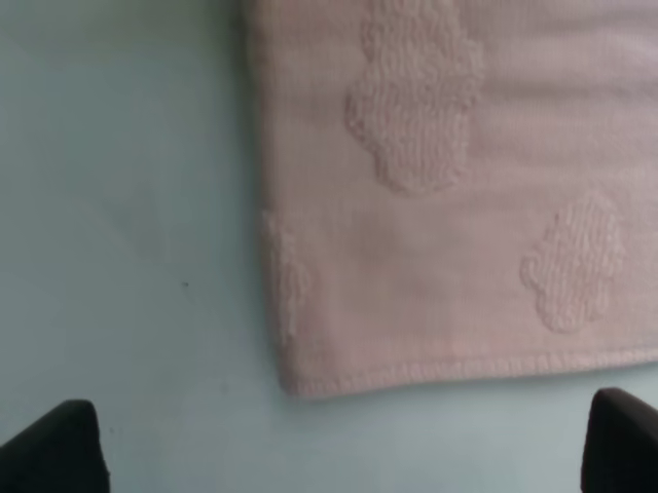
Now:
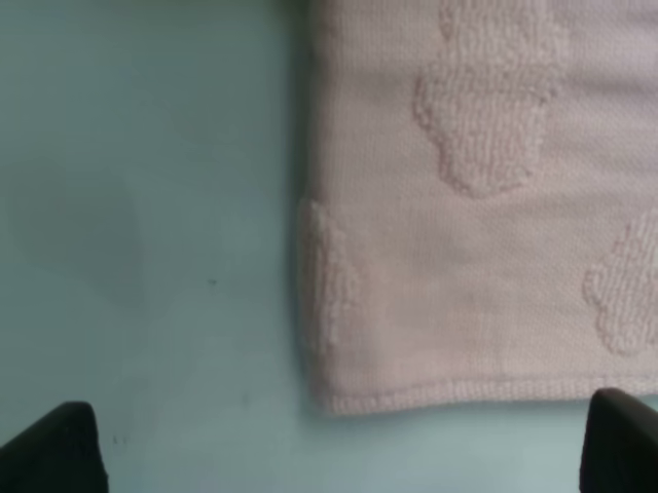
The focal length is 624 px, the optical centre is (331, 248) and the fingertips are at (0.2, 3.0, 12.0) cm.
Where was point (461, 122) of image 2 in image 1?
[391, 132]
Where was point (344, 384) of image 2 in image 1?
[306, 371]
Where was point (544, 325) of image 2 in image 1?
[487, 309]
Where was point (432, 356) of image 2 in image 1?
[385, 343]
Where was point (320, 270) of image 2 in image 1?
[274, 270]
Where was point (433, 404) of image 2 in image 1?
[391, 385]
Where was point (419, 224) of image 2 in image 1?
[363, 224]
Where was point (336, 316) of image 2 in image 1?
[292, 310]
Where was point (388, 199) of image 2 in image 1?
[331, 204]
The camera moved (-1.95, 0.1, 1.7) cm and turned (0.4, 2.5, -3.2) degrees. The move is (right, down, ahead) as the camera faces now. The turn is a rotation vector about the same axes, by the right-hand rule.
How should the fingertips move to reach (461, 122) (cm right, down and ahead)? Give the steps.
Match in image 1: (391, 132)
Lens distortion: small
Without the rotation = (391, 132) rotated by (-0.4, -2.5, 3.2) degrees = (370, 140)
Parallax in x = 370 - 461 = -91 px
Pixels from centre = 370 - 331 = 39 px
Depth = (focal length · move right - pixels from centre · move ahead) / parallax = (624 · (-1.95) - 39 · 1.7) / (-91) = (-1216.8 - 66.3) / (-91) = -1283.1 / (-91) = 14.1 cm
Right of the camera = (x - centre x) · depth / focal length = (461 - 331) · 14.1 / 624 = 2.9 cm
Down from the camera = (y - centre y) · depth / focal length = (122 - 248) · 14.1 / 624 = -2.8 cm
From the fingertips = (right, down, depth) - fingertips = (2.9, -2.8, 14.1) - (0.2, 3.0, 12.0) = (2.7, -5.8, 2.1) cm
Is that point where the fingertips would close? no
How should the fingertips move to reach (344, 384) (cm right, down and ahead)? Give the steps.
Match in image 1: (306, 371)
Lens distortion: small
Without the rotation = (306, 371) rotated by (-0.4, -2.5, 3.2) degrees = (272, 374)
Parallax in x = 272 - 344 = -72 px
Pixels from centre = 272 - 331 = -59 px
Depth = (focal length · move right - pixels from centre · move ahead) / parallax = (624 · (-1.95) - (-59) · 1.7) / (-72) = (-1216.8 - (-100.3)) / (-72) = -1116.5 / (-72) = 15.5 cm
Right of the camera = (x - centre x) · depth / focal length = (344 - 331) · 15.5 / 624 = 0.3 cm
Down from the camera = (y - centre y) · depth / focal length = (384 - 248) · 15.5 / 624 = 3.4 cm
From the fingertips = (right, down, depth) - fingertips = (0.3, 3.4, 15.5) - (0.2, 3.0, 12.0) = (0.1, 0.4, 3.5) cm
Is that point where the fingertips would close? no
